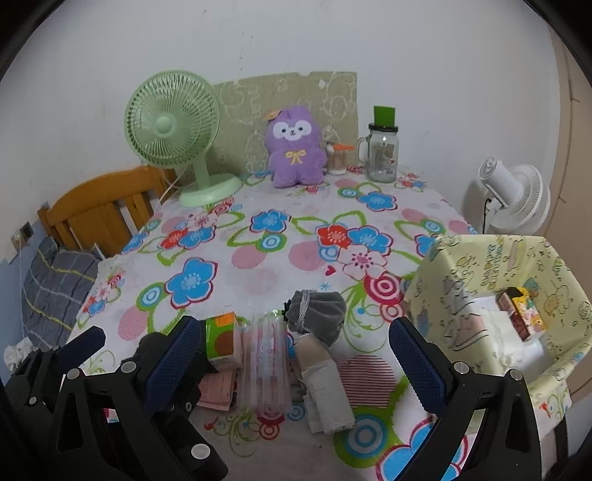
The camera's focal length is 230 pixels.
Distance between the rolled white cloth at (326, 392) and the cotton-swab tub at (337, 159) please about 514 mm
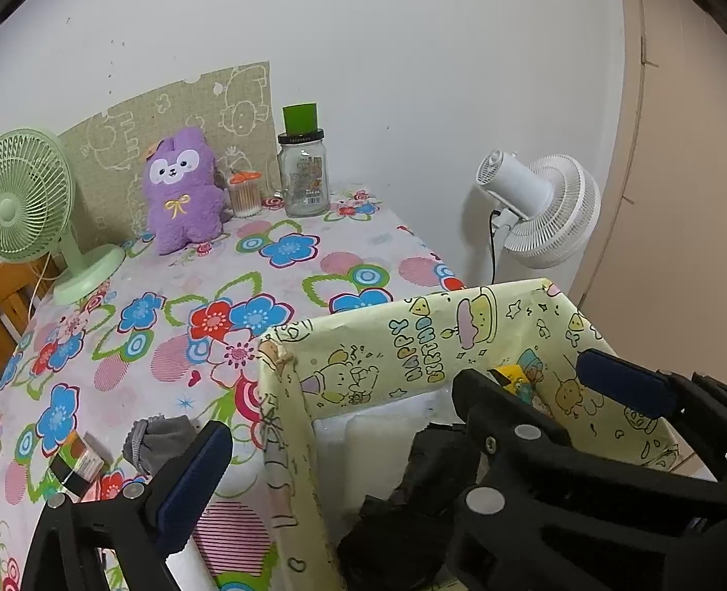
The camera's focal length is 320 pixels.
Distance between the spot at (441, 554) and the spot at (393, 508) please about 37 mm
